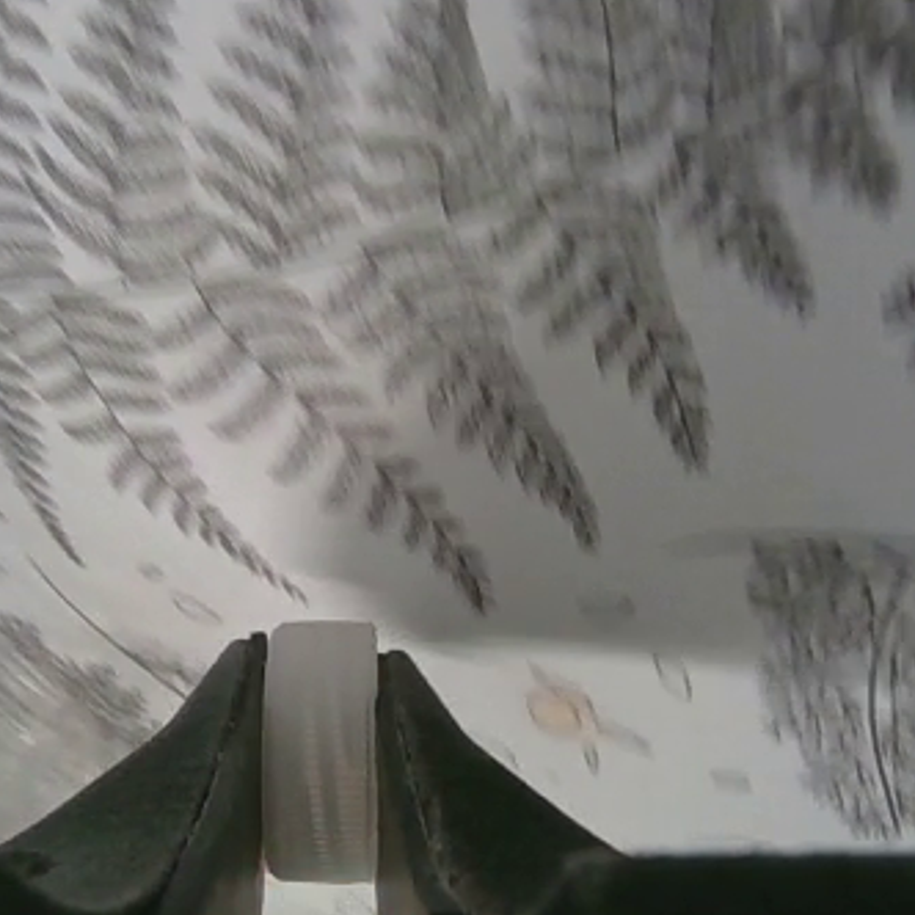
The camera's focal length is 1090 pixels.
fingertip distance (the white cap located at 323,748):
1.8 cm.
